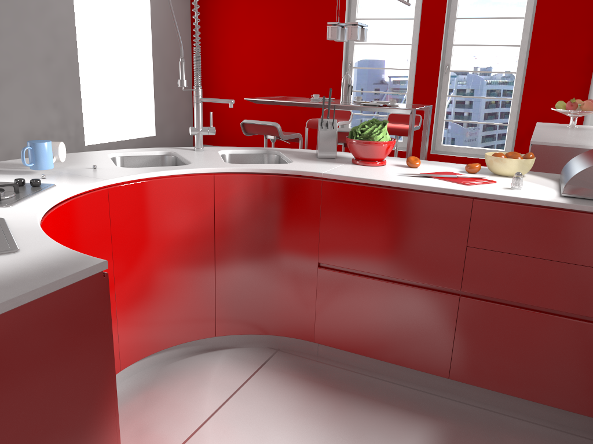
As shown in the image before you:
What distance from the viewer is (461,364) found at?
2.06 meters

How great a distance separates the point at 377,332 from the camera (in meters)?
2.19

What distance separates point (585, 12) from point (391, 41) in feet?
7.28

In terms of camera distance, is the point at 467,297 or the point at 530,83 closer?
the point at 467,297

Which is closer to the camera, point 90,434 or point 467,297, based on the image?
point 90,434

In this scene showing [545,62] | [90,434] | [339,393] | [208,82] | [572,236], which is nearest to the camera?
[90,434]

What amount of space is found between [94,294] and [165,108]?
22.8 feet

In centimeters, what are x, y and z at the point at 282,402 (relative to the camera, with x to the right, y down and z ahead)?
(-5, 73, 206)

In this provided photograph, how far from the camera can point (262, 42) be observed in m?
7.39

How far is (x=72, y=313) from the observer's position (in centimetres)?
103

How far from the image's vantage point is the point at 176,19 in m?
7.53

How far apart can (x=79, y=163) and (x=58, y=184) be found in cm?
41

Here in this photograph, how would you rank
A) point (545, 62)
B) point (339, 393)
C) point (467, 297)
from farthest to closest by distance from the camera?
1. point (545, 62)
2. point (339, 393)
3. point (467, 297)

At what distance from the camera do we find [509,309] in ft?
6.30

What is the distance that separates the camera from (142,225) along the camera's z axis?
79.5 inches

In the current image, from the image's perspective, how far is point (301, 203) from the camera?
7.18ft

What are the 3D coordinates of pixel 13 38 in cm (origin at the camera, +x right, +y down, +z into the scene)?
(-293, -190, 531)

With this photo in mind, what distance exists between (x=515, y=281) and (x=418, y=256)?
36cm

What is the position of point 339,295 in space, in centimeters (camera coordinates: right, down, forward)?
(18, 32, 222)

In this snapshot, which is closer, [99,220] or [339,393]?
[99,220]

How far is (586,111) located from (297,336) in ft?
11.6

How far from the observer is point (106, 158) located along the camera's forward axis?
89.3 inches

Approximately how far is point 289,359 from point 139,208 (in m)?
0.97
